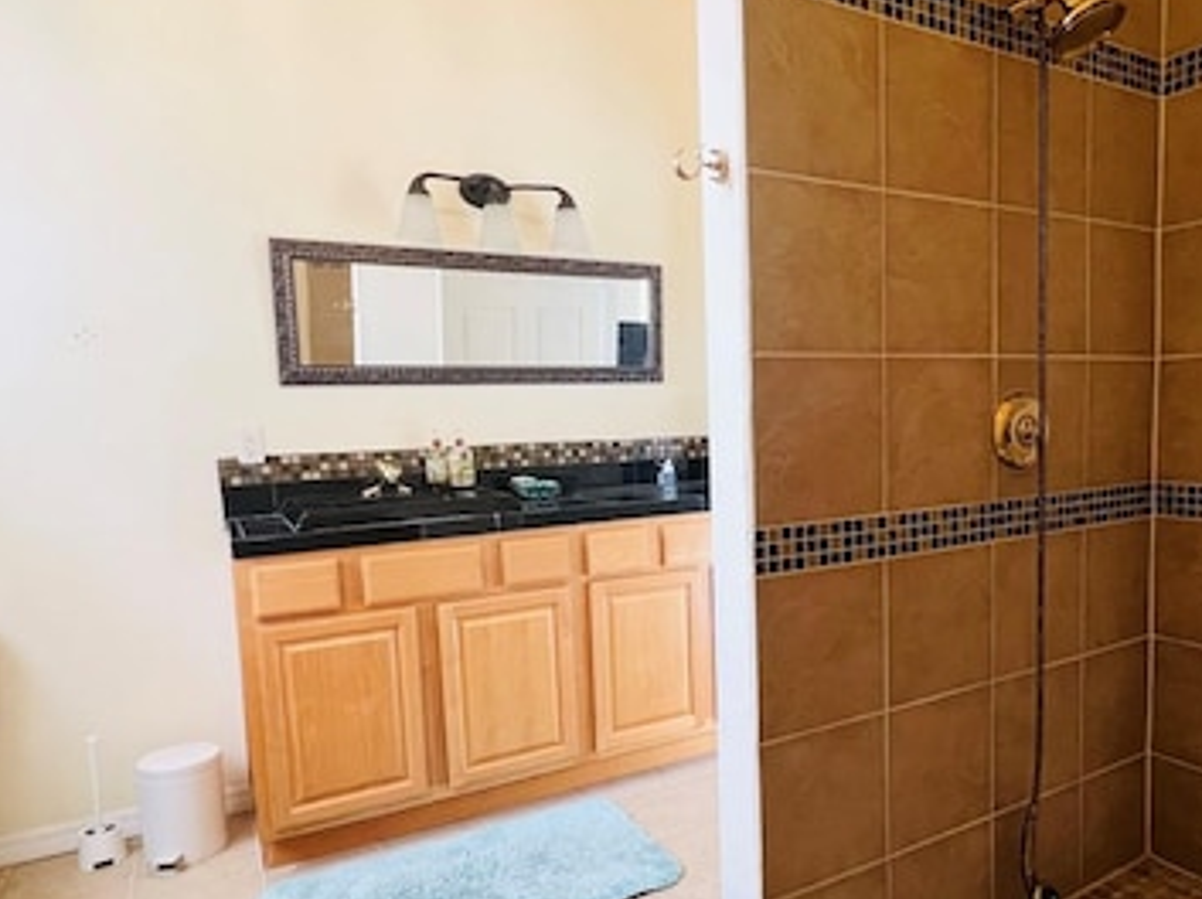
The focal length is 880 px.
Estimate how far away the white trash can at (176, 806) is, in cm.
230.7
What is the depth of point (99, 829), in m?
2.32
